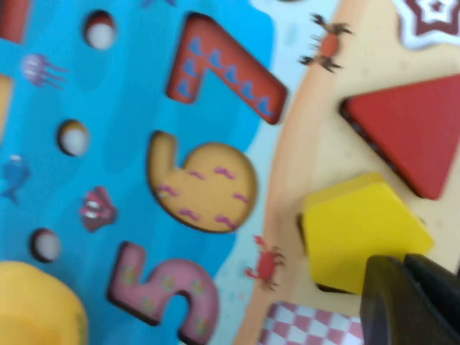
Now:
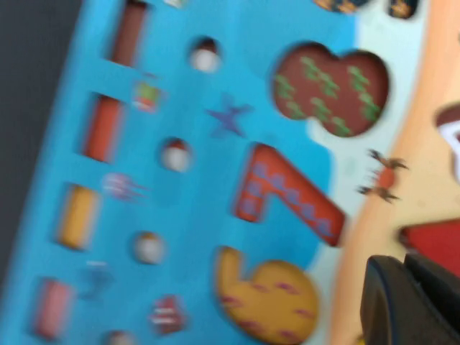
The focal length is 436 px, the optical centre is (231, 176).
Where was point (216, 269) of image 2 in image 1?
[149, 156]
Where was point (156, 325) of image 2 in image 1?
[86, 219]
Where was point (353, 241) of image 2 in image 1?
[293, 117]
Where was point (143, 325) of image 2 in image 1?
[71, 220]
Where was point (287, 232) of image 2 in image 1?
[224, 112]
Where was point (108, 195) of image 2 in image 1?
[27, 80]
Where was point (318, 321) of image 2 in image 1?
[257, 205]
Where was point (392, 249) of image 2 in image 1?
[333, 123]
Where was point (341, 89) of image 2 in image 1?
out of view
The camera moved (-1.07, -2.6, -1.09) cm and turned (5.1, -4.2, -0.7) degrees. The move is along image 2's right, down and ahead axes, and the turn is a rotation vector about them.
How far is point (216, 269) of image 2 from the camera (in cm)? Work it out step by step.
Same point in image 1: (149, 156)
Lens distortion: small
With the camera's turn undone = (149, 156) rotated by (-5.1, 4.2, 0.7) degrees = (182, 194)
Parallax in y = 194 - 269 = -75 px
Pixels from centre = 194 - 176 = 18 px
Depth = (focal length * move down - pixels from centre * move ahead) / parallax = (436 * (-2.6) - 18 * (-1.09)) / (-75) = (-1133.6 - (-19.62)) / (-75) = -1113.98 / (-75) = 14.9 cm
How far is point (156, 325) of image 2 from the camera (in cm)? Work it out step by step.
Same point in image 1: (86, 219)
Lens distortion: small
With the camera's turn undone = (86, 219) rotated by (-5.1, 4.2, 0.7) degrees = (118, 256)
Parallax in y = 256 - 325 = -69 px
Pixels from centre = 256 - 176 = 80 px
Depth = (focal length * move down - pixels from centre * move ahead) / parallax = (436 * (-2.6) - 80 * (-1.09)) / (-69) = (-1133.6 - (-87.2)) / (-69) = -1046.4 / (-69) = 15.2 cm
